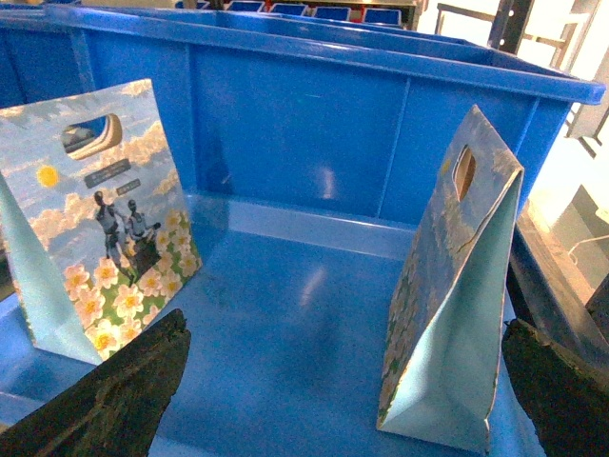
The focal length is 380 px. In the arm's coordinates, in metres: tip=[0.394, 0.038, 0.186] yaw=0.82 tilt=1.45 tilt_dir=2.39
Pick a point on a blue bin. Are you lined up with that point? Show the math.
Blue bin: pixel (314, 123)
Where the gripper would land if lowered straight down: below the picture
Error right in the picture ≈ -0.013 m
Error up in the picture ≈ 0.260 m
Picture right, in the arm's axes = (cos(yaw), sin(yaw)) = (cos(0.82), sin(0.82)) = (0.682, 0.731)
Picture up, in the arm's axes = (-sin(yaw), cos(yaw)) = (-0.731, 0.682)
Move = error right · picture right + error up · picture up = -0.013 · (0.682, 0.731) + 0.260 · (-0.731, 0.682) = (-0.199, 0.168) m
Target = tip + move = (0.394, 0.038) + (-0.199, 0.168) = (0.195, 0.206) m
Length of the move = √((-0.199)² + 0.168²) = 0.260 m
Lined up (within 0.02 m)? 0.260 ≥ 0.02, so no
